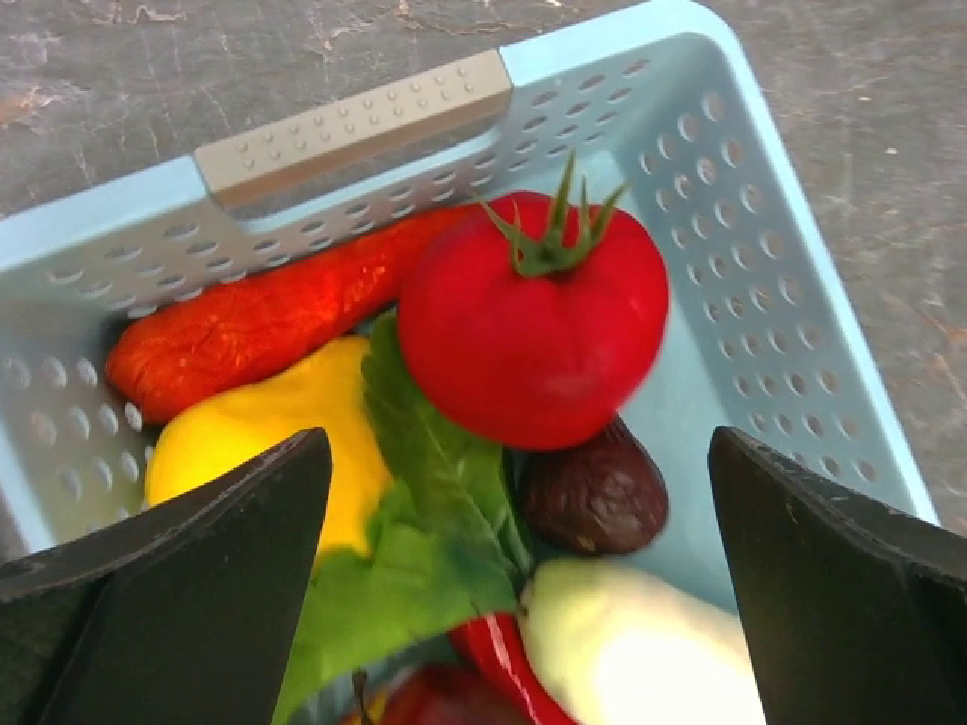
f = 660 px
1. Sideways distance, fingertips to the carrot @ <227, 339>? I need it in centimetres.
From here, 8.8cm to the left.
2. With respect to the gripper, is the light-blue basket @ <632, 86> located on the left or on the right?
The light-blue basket @ <632, 86>? right.
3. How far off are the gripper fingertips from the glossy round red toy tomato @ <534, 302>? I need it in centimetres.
About 4.3cm.
